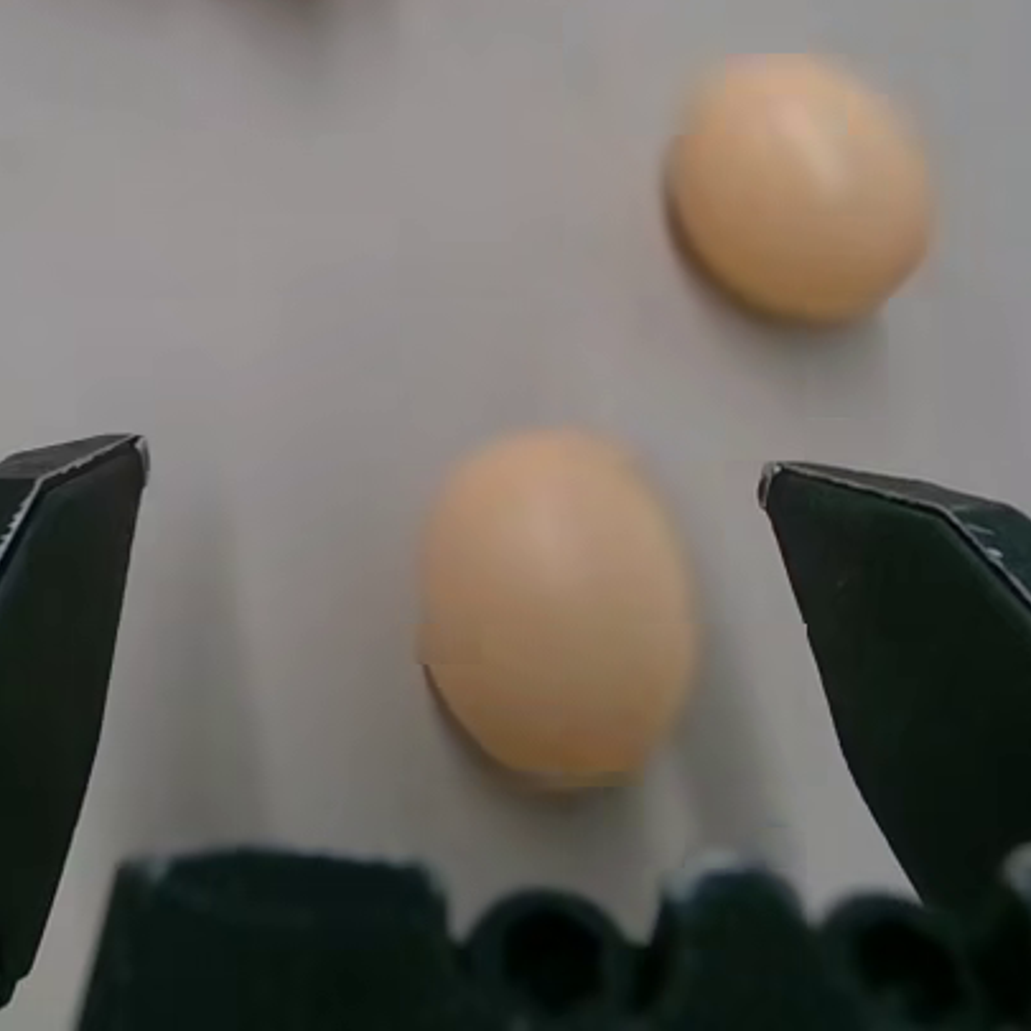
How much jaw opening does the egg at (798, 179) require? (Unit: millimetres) 47 mm.
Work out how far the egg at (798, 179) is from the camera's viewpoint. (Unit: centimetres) 16.2 cm.
